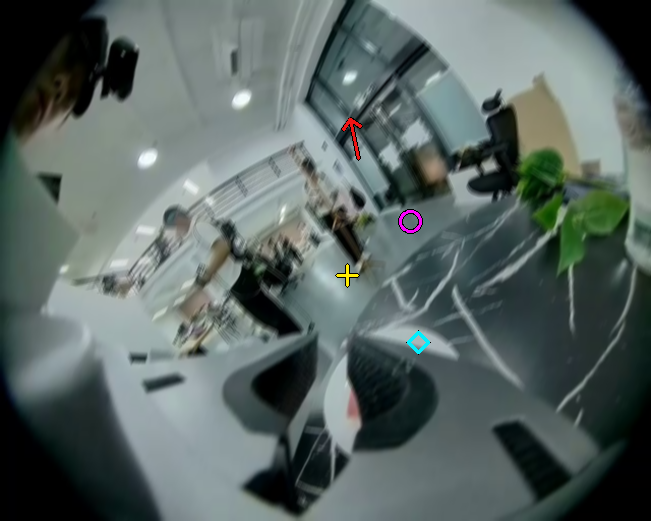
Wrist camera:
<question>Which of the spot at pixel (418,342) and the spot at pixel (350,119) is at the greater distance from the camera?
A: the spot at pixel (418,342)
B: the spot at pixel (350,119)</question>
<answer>B</answer>
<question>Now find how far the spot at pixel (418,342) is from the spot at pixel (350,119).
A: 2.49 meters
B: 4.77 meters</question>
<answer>B</answer>
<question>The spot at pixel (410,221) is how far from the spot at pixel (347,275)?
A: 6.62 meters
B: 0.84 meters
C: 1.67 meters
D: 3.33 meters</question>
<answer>C</answer>
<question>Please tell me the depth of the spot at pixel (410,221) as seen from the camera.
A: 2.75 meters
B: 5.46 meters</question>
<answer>A</answer>
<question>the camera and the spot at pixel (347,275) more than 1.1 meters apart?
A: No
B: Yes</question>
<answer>B</answer>
